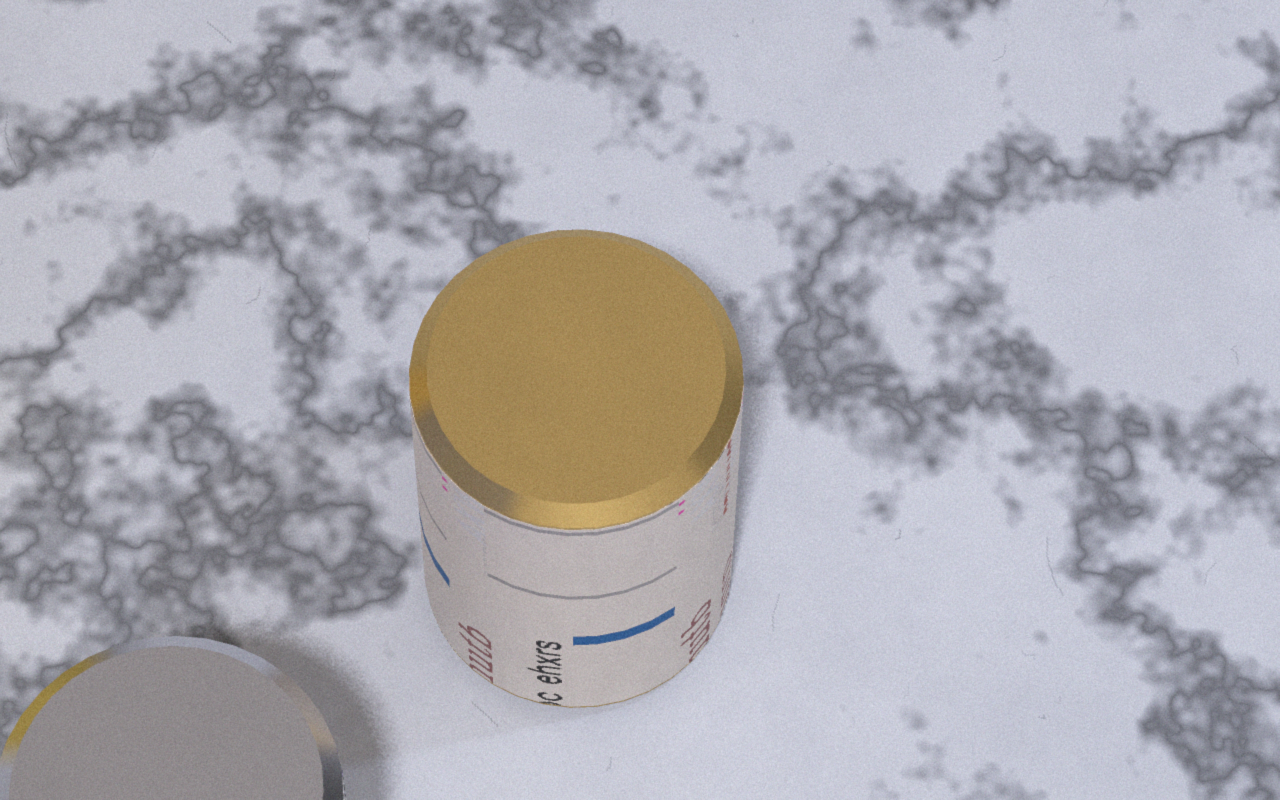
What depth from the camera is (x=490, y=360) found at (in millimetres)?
974

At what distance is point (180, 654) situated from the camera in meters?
0.942

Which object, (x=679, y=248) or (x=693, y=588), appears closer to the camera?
(x=693, y=588)

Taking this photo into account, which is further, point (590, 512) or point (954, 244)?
point (954, 244)

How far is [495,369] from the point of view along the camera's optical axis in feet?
3.191

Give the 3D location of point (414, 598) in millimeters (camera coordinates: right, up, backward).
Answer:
(-54, -48, -1068)

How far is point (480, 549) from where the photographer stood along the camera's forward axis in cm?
98.6

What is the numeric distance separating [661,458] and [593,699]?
0.103 m

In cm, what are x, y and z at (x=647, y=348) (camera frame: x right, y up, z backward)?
(0.2, 1.1, -97.5)

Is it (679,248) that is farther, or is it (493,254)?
(679,248)

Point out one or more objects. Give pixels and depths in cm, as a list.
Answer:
- can (576, 465): 96.2 cm

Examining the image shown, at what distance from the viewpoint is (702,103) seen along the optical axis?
1130mm

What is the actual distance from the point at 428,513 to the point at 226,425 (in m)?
0.102

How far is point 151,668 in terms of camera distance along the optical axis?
3.085 ft

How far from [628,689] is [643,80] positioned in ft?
0.570

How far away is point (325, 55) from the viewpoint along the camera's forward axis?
1.136 meters

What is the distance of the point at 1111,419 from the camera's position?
3.581 ft

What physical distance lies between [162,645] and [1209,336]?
0.980 ft
